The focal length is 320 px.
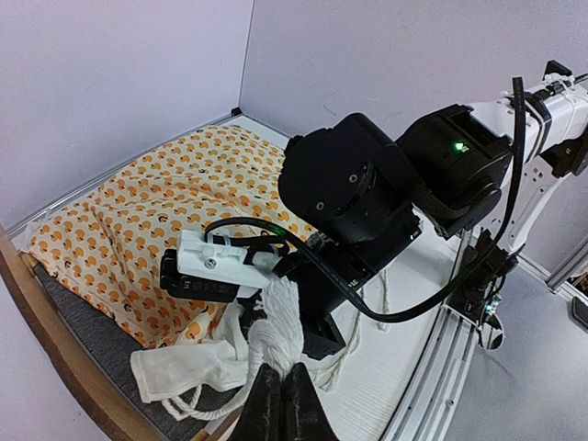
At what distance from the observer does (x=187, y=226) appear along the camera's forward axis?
1.176 feet

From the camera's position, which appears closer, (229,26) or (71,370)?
(71,370)

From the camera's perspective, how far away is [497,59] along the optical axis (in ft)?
1.606

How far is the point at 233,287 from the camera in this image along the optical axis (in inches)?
7.94

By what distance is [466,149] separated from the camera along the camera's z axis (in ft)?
0.615

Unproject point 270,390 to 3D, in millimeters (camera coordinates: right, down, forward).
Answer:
(-4, 47, 75)

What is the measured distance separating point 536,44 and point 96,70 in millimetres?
883

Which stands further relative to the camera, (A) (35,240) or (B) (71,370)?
(A) (35,240)

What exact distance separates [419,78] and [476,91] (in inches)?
5.18

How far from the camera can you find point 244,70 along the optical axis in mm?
867

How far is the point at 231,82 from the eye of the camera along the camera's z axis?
33.80 inches

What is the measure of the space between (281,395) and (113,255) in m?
0.352

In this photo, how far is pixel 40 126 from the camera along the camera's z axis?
1.499ft

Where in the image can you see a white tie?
(277, 317)

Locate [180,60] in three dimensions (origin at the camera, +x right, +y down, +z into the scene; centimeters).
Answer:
(-25.5, -37.4, 66.6)

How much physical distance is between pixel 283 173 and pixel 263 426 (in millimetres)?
141

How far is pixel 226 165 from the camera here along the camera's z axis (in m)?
0.473

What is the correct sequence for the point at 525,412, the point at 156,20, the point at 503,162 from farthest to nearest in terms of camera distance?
1. the point at 156,20
2. the point at 525,412
3. the point at 503,162
